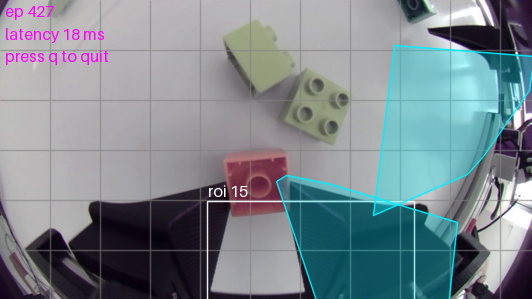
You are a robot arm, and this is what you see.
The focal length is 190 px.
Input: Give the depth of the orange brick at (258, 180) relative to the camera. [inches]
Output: around 3.6 inches
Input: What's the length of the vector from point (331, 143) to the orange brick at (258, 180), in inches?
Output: around 1.7 inches
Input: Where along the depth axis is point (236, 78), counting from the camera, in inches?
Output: around 4.3 inches
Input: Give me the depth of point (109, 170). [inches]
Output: around 4.2 inches
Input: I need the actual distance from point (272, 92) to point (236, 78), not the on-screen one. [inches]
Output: around 0.9 inches
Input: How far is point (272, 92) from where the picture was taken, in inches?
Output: around 4.4 inches
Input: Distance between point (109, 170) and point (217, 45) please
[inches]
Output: around 4.6 inches
